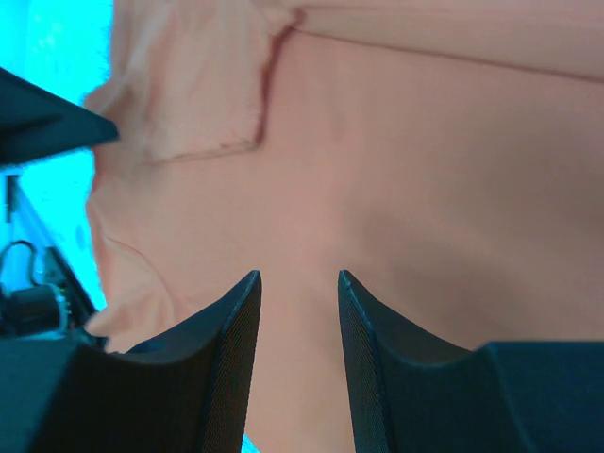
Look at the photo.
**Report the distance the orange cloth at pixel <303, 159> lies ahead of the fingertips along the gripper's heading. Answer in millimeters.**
91 millimeters

